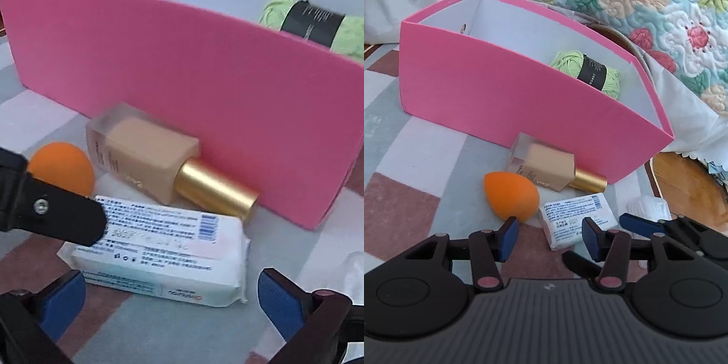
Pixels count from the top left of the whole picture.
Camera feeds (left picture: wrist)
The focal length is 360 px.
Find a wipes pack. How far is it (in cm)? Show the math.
Pixel: (165, 255)
Edge pixels: (149, 296), (163, 205)
Span in pixels = sqrt((163 - 149)^2 + (296 - 205)^2) = 92 px
Physical span: about 4.4 cm
Depth = focal length * physical span / span in pixels = 360 * 4.4 / 92 = 17.2 cm
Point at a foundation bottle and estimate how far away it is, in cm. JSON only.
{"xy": [154, 164], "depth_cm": 19.3}
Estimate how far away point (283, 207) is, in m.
0.20
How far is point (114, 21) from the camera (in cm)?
18.1
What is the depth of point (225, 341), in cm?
15.6
